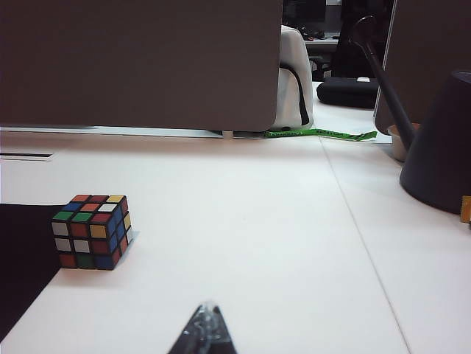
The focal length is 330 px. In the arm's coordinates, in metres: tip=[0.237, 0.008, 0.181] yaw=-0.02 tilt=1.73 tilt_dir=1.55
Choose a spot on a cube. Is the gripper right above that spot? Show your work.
Cube: at (92, 232)
Going straight down, the gripper lands: below the image
Error right in the image ≈ -0.141 m
Error up in the image ≈ 0.211 m
Image right, in the arm's axes = (cos(yaw), sin(yaw)) = (cos(-0.02), sin(-0.02)) = (1.000, -0.020)
Image up, in the arm's axes = (-sin(yaw), cos(yaw)) = (0.020, 1.000)
Move = error right * image right + error up * image up = -0.141 * (1.000, -0.020) + 0.211 * (0.020, 1.000) = (-0.137, 0.214) m
Goal = tip + move = (0.237, 0.008) + (-0.137, 0.214) = (0.100, 0.222) m
Length of the move = sqrt((-0.137)^2 + 0.214^2) = 0.254 m
Lined up (within 0.02 m)? 0.254 >= 0.02, so no
